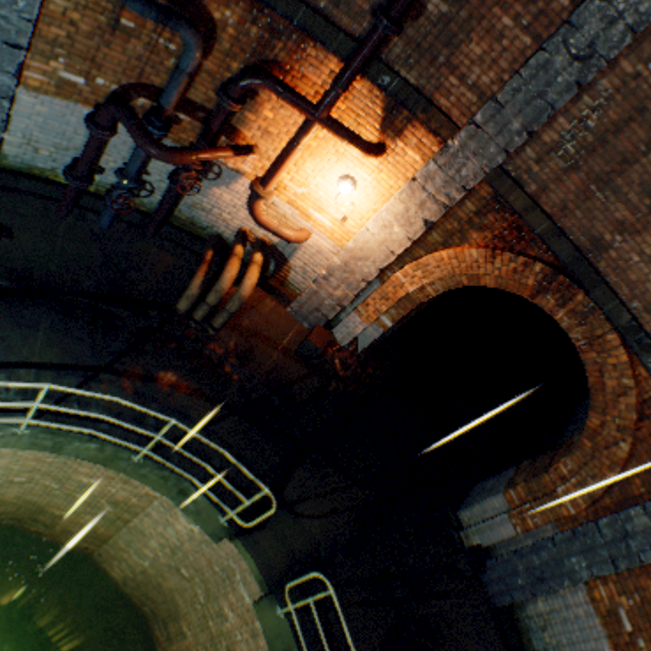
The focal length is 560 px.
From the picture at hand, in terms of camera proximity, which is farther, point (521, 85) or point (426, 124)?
point (426, 124)

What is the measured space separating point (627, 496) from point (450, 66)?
625 cm

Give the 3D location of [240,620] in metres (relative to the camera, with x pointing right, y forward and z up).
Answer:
(-1.24, 9.33, -4.51)

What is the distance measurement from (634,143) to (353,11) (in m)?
3.73

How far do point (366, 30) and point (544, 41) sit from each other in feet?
6.96

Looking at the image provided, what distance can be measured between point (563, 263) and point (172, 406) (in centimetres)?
590

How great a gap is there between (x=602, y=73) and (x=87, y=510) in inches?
405

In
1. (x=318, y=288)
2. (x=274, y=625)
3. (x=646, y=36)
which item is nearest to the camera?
(x=646, y=36)

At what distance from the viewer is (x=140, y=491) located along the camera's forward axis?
937 cm

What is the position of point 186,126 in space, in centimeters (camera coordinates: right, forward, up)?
(-189, 783, 280)

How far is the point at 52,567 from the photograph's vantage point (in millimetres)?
12733

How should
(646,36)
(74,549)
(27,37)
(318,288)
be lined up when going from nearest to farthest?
(646,36)
(27,37)
(318,288)
(74,549)

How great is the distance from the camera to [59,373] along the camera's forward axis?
791cm

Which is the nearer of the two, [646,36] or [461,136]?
[646,36]

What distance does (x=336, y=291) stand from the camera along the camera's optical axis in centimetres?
937

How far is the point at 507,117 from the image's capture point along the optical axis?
262 inches

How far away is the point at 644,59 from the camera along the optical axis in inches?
230

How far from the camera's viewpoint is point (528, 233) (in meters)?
7.56

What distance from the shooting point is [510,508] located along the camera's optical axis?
9.16 meters

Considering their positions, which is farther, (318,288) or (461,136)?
(318,288)

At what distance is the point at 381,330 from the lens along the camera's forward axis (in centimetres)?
974

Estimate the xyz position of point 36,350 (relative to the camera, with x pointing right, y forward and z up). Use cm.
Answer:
(-375, 789, -27)

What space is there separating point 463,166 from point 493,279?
1829 mm
